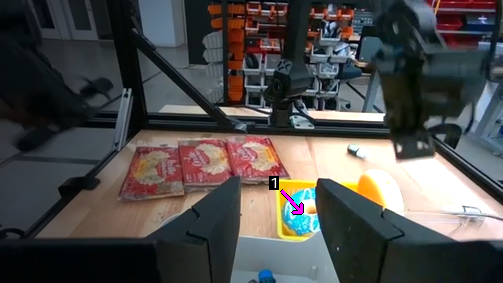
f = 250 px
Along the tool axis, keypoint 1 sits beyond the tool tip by 173 mm.
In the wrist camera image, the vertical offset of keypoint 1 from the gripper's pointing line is 140 mm down.
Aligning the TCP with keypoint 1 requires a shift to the right.
